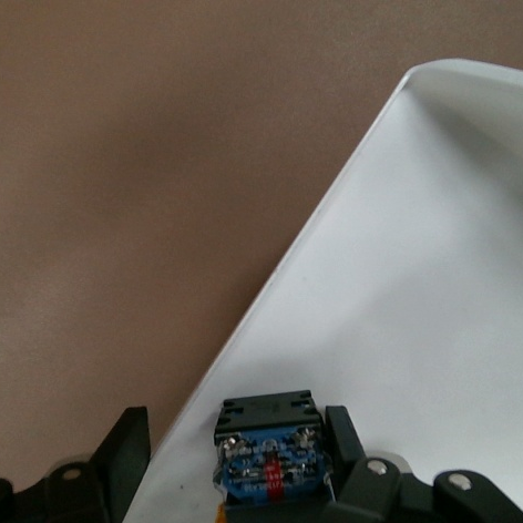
(1) Does the button at (268, 461) lie on the left-hand or right-hand side of the gripper?
Solution: right
